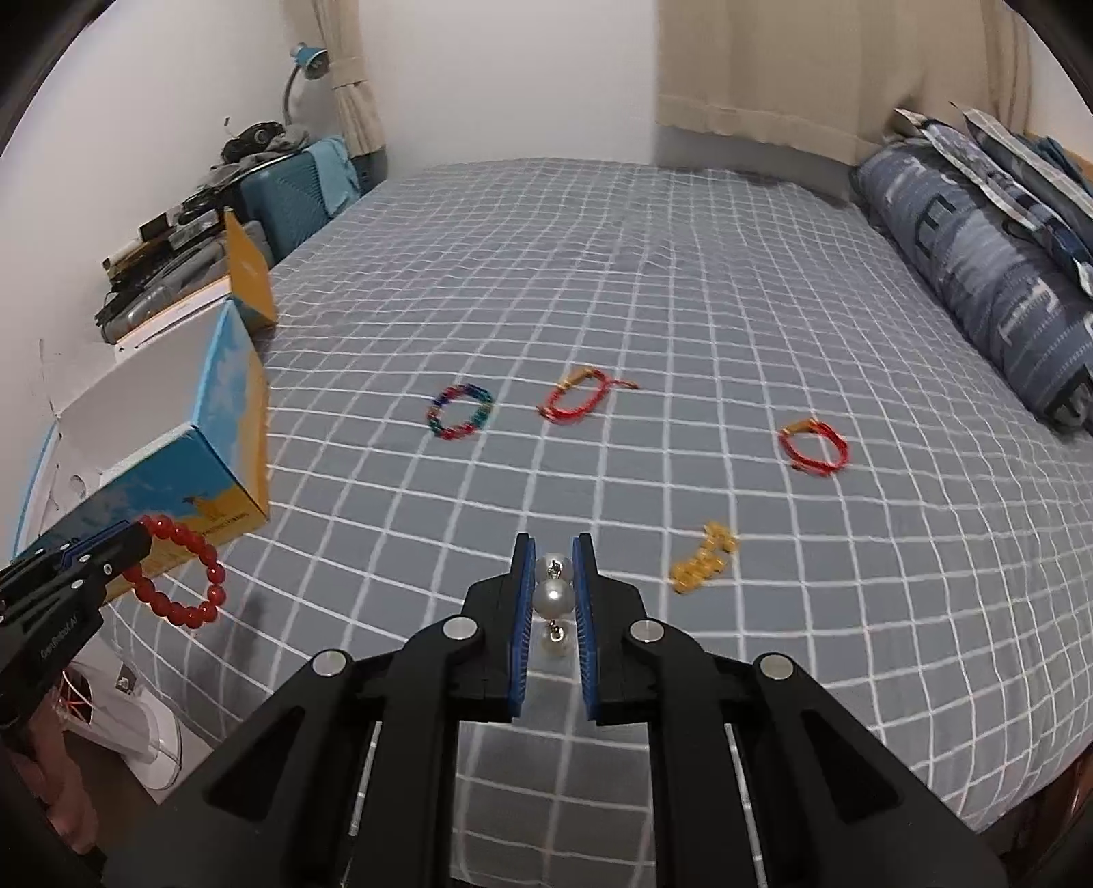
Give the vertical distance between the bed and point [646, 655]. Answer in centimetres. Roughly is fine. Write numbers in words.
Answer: Seventeen centimetres.
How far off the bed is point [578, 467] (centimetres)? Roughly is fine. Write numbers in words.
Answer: Zero centimetres.
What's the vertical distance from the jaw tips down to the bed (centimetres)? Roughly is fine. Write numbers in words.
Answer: Thirteen centimetres.
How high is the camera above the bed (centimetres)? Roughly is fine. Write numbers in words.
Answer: Twenty-five centimetres.
